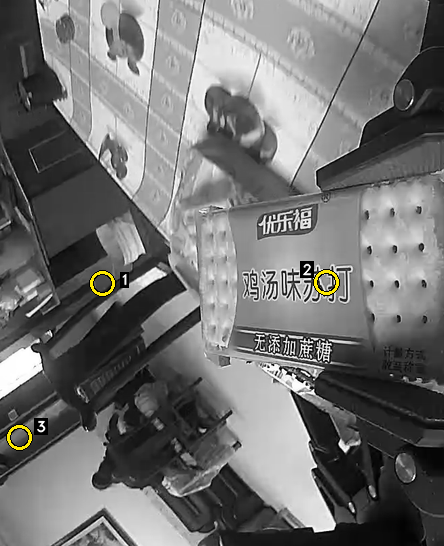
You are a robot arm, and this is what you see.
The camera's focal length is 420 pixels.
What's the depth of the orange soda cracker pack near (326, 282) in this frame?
4.4 inches.
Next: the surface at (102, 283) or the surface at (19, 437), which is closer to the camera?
The surface at (102, 283).
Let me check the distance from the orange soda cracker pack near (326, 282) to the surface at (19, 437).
203.5 inches.
